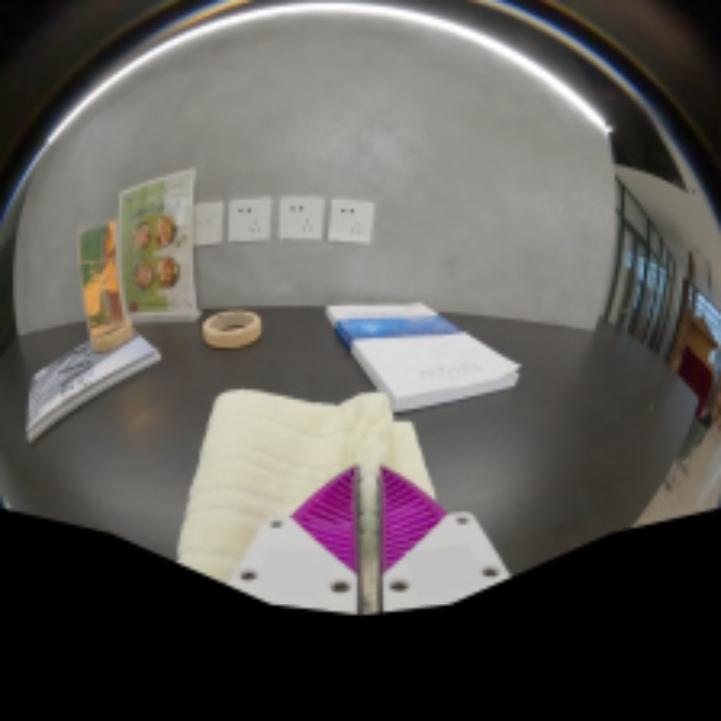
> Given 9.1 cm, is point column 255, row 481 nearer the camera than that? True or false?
False.
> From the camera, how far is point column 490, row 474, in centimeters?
Close to 23.0 cm.
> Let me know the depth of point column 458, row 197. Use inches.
20.9 in from the camera.
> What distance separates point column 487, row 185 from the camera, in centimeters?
Looks like 52.1 cm.
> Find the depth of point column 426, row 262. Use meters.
About 0.590 m.
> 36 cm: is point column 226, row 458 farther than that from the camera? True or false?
False.
